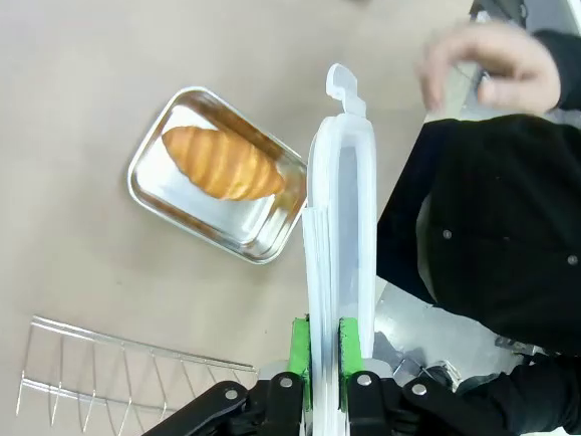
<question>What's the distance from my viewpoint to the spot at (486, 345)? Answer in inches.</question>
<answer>106.8</answer>
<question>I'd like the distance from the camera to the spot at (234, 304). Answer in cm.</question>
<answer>44.7</answer>
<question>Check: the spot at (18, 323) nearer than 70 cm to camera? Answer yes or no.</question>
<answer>yes</answer>
